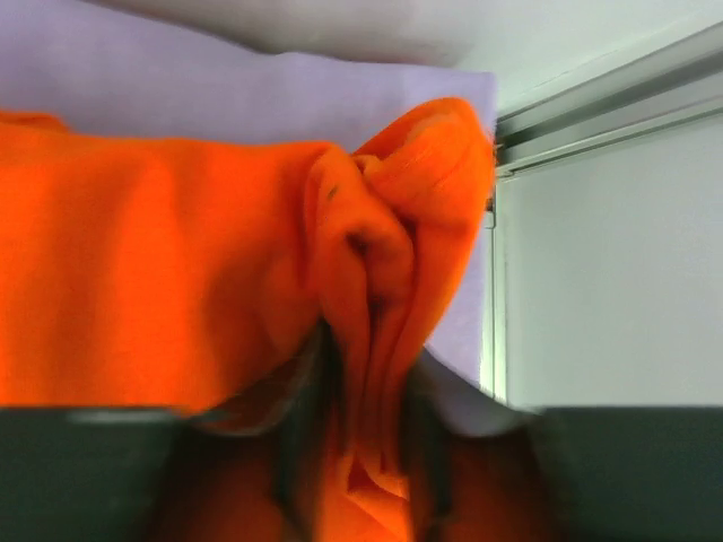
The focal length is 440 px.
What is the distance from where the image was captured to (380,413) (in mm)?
113

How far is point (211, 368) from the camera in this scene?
118mm

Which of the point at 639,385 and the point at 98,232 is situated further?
the point at 639,385

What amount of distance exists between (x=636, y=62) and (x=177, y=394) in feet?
0.761

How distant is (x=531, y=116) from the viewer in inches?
10.12

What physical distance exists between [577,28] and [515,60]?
0.030 meters

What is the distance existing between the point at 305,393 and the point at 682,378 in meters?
0.199

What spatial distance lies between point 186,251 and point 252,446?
0.080 meters

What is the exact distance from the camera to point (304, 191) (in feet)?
0.413

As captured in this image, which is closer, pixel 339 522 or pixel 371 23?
pixel 339 522

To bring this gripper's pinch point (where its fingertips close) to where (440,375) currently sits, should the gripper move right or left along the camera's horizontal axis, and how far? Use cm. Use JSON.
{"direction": "right", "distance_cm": 1.8}

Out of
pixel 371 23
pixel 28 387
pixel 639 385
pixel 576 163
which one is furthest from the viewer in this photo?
pixel 576 163

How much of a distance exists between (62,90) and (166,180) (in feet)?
0.158

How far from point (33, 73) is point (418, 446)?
145 mm

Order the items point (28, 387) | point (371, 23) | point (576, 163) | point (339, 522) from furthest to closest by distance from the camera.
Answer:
point (576, 163), point (371, 23), point (339, 522), point (28, 387)

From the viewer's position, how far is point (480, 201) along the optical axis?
0.106 metres

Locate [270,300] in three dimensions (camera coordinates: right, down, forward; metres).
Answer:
(-0.027, 0.007, 0.124)

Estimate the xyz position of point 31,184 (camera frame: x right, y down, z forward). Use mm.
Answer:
(-80, -22, 104)

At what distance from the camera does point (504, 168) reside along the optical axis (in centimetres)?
28.2

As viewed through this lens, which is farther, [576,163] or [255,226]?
[576,163]

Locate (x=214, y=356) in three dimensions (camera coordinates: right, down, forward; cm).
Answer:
(-4.1, 2.2, 11.8)

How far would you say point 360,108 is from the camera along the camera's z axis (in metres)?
0.164

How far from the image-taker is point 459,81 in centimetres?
17.7

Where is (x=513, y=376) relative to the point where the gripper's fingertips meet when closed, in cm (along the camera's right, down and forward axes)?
(10.1, 4.8, 14.8)

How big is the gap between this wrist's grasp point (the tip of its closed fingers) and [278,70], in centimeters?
9.6

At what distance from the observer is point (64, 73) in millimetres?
128

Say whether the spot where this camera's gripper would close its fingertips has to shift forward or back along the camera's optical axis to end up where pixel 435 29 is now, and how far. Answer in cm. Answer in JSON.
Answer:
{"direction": "forward", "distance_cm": 2.4}
